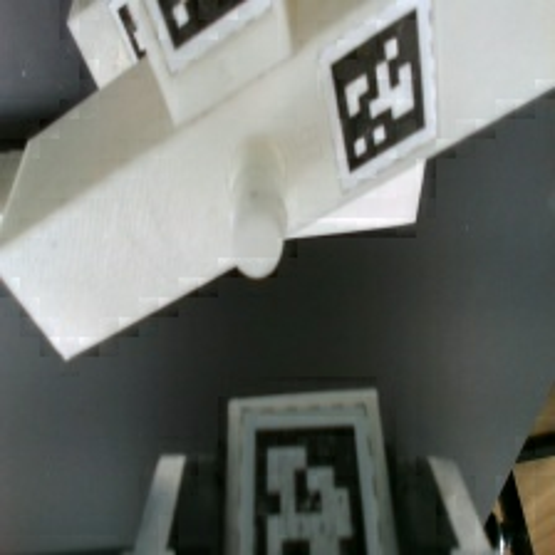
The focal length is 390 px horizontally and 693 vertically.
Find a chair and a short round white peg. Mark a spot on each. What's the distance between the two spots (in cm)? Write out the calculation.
Chair: pixel (174, 187), depth ≈ 10.2 cm
Short round white peg: pixel (256, 211), depth ≈ 8.9 cm
Difference in the image plane ≈ 2.3 cm
Depth difference = 10.2 − 8.9 = 1.3 cm
Distance = √(difference in the image plane² + depth difference²) = √(2.3² + 1.3²) = 2.6 cm
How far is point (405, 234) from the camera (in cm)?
25.9
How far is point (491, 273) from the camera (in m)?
0.278
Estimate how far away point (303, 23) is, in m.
0.091
